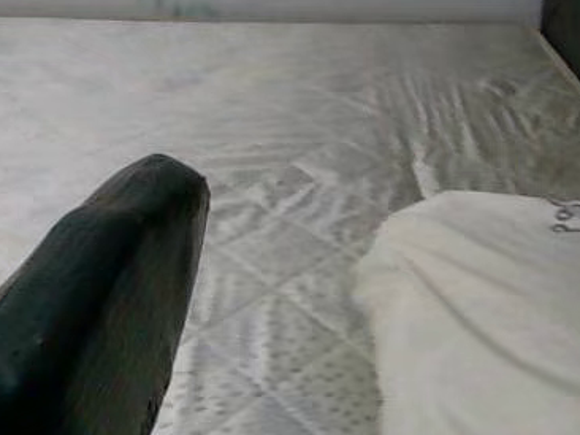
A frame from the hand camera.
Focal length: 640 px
Judging by eye, pixel <431, 50> is 121.3 centimetres from the camera.
The photo places pixel <382, 205> at a depth of 83.2 centimetres.
When pixel <385, 115> and pixel <400, 56> are compared by distance to the camera, the closer is pixel <385, 115>.
From the viewpoint of this photo, pixel <252, 135> is 97.8 centimetres away.
The Euclidean distance from pixel <400, 56> to pixel <385, 115> measures 23.1 centimetres.
In camera coordinates, pixel <21, 103> has a depth of 108.2 centimetres.
